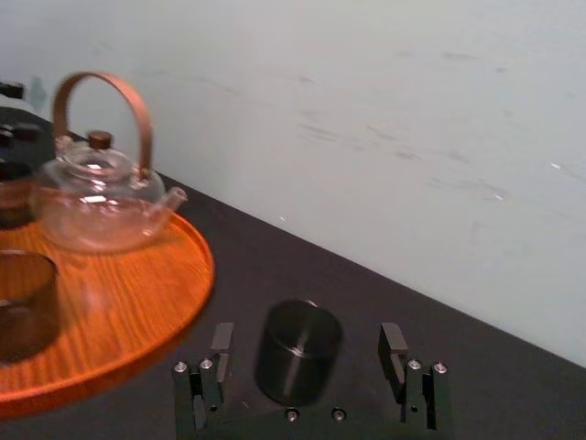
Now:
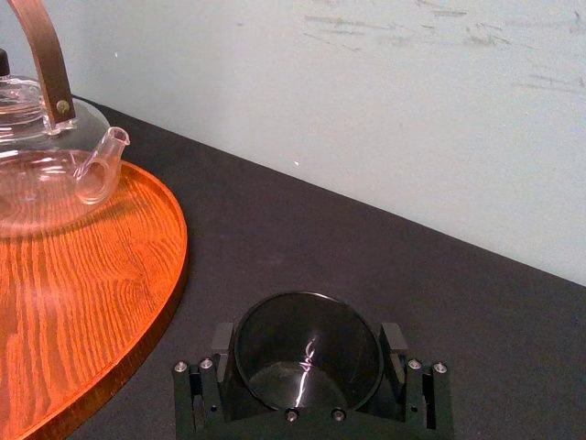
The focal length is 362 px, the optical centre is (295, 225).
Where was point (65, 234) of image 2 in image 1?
[126, 252]
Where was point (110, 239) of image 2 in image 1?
[157, 259]
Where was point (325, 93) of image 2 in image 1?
[307, 173]
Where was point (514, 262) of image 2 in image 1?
[427, 297]
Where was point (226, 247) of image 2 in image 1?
[235, 271]
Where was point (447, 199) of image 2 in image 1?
[385, 252]
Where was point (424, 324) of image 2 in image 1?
[362, 327]
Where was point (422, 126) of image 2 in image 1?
[370, 202]
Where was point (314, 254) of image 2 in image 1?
[293, 281]
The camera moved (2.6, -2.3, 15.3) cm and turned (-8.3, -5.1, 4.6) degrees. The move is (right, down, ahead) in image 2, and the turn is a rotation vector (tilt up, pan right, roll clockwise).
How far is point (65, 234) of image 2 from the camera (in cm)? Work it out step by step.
Match in image 1: (126, 252)
Lens distortion: small
Without the rotation = (126, 252) rotated by (8.3, 5.1, -4.6) degrees = (165, 211)
Shift in x = 165 − 65 = 100 px
Pixels from centre = 165 − 295 = -130 px
Depth = (focal length × move right − pixels from centre × move ahead) / shift = (362 × 2.6 − (-130) × 15.3) / 100 = (941.2 − (-1989)) / 100 = 2930.2 / 100 = 29.3 cm
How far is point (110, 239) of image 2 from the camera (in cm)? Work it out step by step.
Match in image 1: (157, 259)
Lens distortion: small
Without the rotation = (157, 259) rotated by (8.3, 5.1, -4.6) degrees = (194, 216)
Shift in x = 194 − 110 = 84 px
Pixels from centre = 194 − 295 = -101 px
Depth = (focal length × move right − pixels from centre × move ahead) / shift = (362 × 2.6 − (-101) × 15.3) / 84 = (941.2 − (-1545.3)) / 84 = 2486.5 / 84 = 29.6 cm
